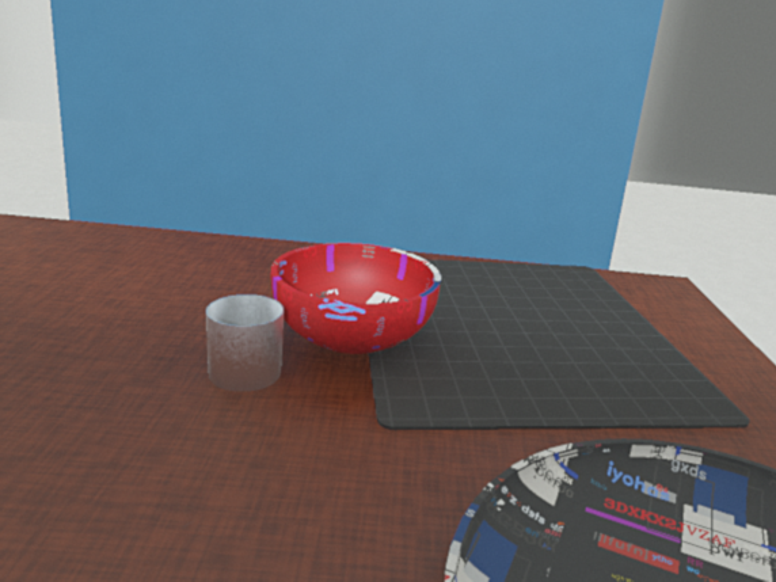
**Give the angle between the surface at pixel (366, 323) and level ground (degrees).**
about 82 deg

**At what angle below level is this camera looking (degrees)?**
about 23 deg

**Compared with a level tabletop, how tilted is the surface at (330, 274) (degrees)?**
about 69 deg

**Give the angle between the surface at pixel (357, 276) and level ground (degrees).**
about 66 deg

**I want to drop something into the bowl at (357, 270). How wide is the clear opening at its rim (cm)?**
about 11.5 cm

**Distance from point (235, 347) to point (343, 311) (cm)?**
about 7.0 cm

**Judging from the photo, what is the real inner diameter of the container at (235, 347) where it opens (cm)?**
about 4.6 cm

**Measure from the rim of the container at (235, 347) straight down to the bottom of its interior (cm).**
about 4.1 cm

